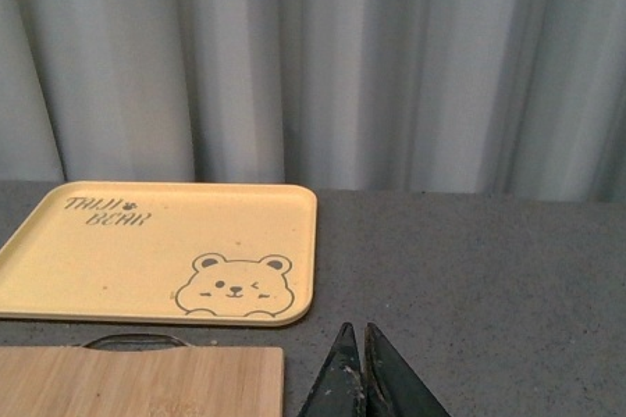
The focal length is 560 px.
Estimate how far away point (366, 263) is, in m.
0.554
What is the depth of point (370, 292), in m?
0.515
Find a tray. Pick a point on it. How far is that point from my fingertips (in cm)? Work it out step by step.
Where the fingertips would meet: pixel (341, 338), depth ≈ 10.0 cm
Tray: pixel (135, 252), depth ≈ 56.7 cm
Ahead = object depth − fingertip depth = 56.7 − 10.0 = 46.7 cm
Right of the fingertips ≈ -17.4 cm
Down from the fingertips ≈ 1.7 cm
Total distance = √(ahead² + right² + down²) = √(46.7² + (-17.4)² + 1.7²) = 49.9 cm
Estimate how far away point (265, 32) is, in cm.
59.5
